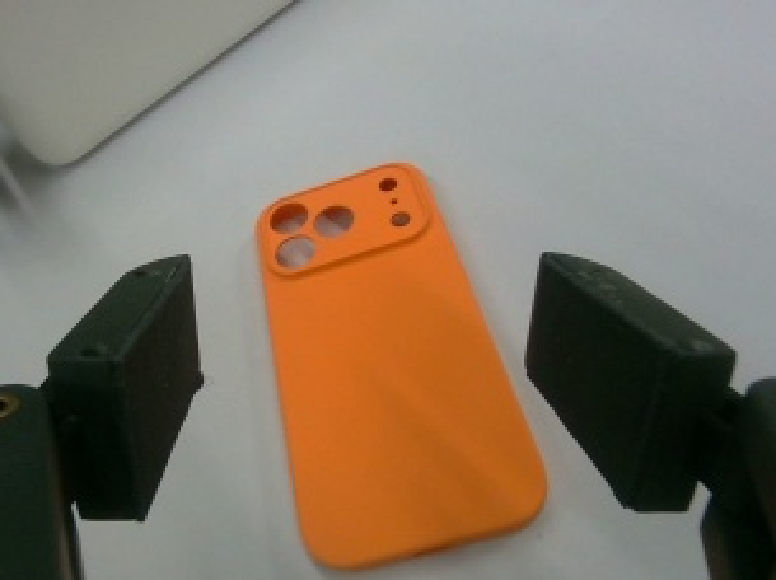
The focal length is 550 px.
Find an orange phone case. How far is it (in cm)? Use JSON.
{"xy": [413, 454], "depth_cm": 16.5}
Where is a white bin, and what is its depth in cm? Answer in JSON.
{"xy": [69, 64], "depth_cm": 27.5}
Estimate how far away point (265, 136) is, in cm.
28.4
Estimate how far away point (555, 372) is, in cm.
10.1
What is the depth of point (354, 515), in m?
0.159
